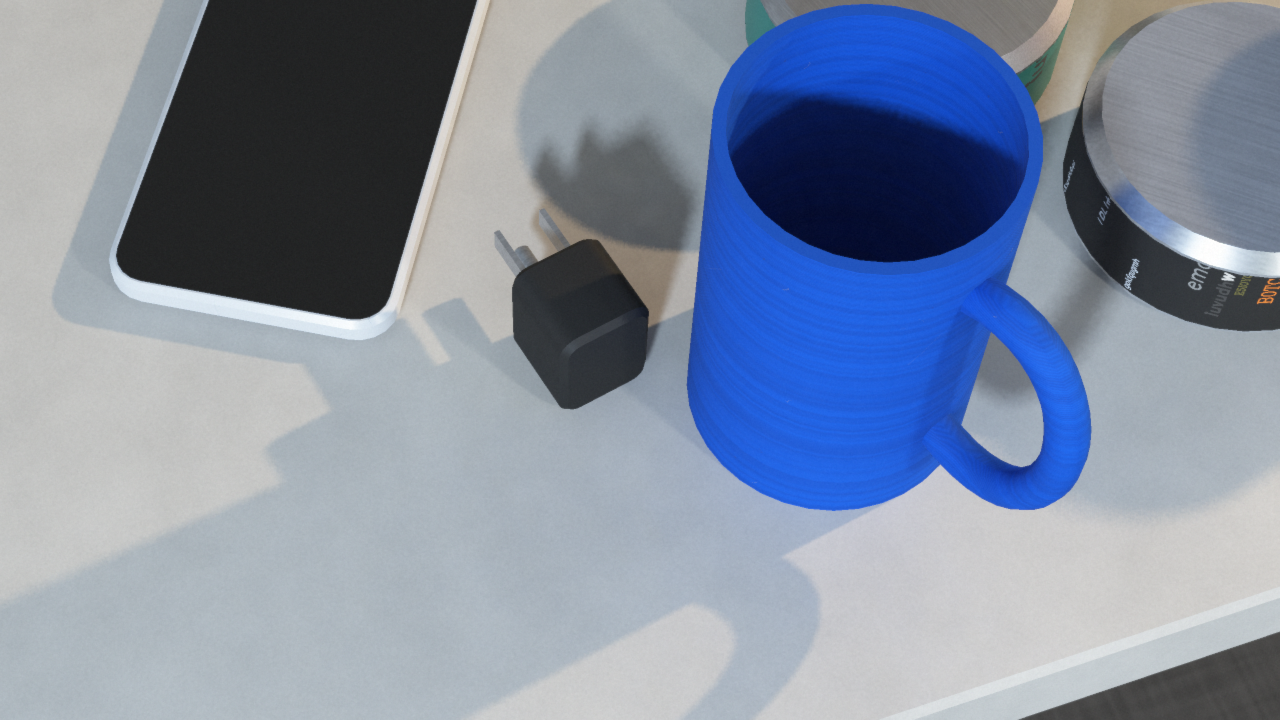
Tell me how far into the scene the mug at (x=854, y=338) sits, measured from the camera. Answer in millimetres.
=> 481
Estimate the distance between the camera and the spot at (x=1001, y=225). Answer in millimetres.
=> 466
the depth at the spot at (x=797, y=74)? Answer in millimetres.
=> 505
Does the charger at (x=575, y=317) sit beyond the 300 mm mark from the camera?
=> Yes
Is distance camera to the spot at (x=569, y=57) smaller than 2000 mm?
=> Yes
